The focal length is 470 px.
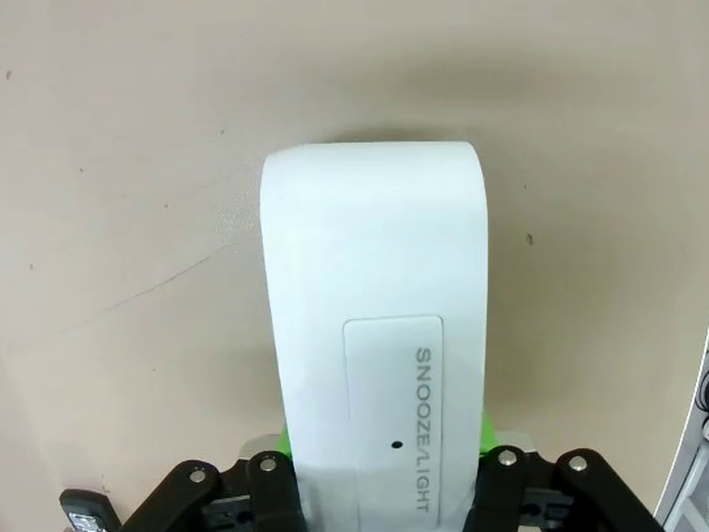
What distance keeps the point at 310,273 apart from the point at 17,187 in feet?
0.53

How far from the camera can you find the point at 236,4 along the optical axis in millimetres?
150

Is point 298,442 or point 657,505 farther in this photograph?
point 657,505

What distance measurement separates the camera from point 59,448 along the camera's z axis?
0.20 metres

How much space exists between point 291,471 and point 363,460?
18 mm

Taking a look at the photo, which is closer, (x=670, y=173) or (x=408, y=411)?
(x=408, y=411)

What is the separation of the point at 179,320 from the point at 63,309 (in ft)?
0.19

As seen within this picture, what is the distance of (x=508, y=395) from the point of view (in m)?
0.18

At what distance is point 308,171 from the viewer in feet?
0.32

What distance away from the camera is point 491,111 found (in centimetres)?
15.5

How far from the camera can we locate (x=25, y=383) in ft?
0.64

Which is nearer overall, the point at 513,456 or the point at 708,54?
the point at 513,456

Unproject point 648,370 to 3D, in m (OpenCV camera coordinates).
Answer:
(0.129, 0.046, 0.177)

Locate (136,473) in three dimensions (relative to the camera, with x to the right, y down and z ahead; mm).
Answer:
(-109, 103, 203)

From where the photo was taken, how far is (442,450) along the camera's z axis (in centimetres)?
10.9

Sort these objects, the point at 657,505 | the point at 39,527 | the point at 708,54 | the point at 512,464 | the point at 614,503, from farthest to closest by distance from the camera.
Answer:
the point at 39,527
the point at 657,505
the point at 708,54
the point at 512,464
the point at 614,503

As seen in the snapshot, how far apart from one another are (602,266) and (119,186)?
0.19m

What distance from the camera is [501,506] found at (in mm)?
95

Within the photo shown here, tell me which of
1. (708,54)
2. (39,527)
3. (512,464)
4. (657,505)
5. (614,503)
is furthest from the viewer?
(39,527)

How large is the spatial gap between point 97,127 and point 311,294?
0.417ft

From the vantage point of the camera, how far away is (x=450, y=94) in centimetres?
15.5

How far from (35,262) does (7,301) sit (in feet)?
0.10

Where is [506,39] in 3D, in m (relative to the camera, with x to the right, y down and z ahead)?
(0.054, -0.080, 0.149)
